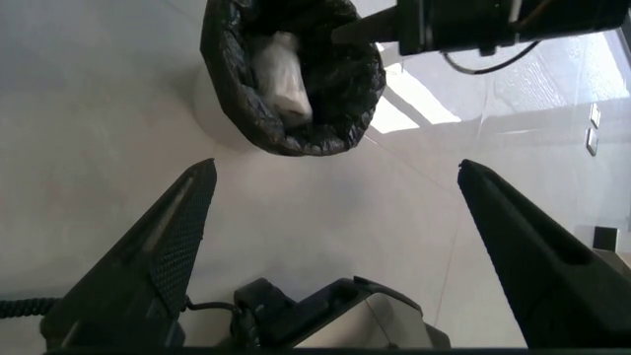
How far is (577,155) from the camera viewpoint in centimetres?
155.9

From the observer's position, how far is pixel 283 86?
503mm

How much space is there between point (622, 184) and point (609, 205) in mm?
265

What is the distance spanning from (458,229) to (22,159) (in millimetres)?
1107

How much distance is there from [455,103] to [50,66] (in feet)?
3.378

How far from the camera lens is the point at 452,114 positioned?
1.030 m

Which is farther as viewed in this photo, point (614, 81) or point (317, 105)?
point (614, 81)

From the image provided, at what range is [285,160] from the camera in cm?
72.8

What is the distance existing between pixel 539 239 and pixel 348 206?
2.189 ft

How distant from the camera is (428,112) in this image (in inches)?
38.47

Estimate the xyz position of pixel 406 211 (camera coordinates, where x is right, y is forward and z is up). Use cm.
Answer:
(27.0, 92.4, -9.4)

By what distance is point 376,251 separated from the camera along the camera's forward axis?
0.867 metres

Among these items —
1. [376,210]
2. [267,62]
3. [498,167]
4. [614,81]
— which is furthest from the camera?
[614,81]

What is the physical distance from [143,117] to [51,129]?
0.137 metres

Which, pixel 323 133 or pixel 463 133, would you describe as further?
pixel 463 133

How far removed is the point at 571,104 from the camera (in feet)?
5.063

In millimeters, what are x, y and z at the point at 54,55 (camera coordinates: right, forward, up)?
(-423, 522, 202)

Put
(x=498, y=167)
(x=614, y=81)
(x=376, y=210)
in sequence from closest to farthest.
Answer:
(x=376, y=210), (x=498, y=167), (x=614, y=81)

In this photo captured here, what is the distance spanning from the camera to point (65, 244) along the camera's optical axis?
52.2 cm

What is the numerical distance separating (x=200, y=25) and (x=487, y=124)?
1.002 metres

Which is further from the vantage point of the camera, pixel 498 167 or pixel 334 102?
pixel 498 167

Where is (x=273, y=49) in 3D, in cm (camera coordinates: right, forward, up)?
(-6.2, 51.0, 20.5)

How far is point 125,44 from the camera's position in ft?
1.883
